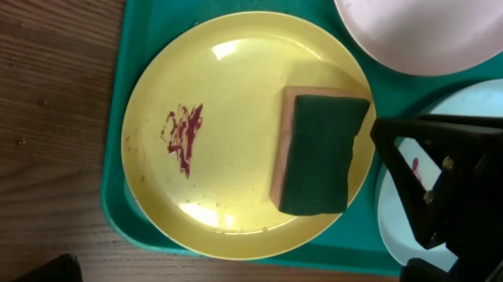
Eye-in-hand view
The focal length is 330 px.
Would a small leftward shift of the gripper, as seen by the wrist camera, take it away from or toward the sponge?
away from

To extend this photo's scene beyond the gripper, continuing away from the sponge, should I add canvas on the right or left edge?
left

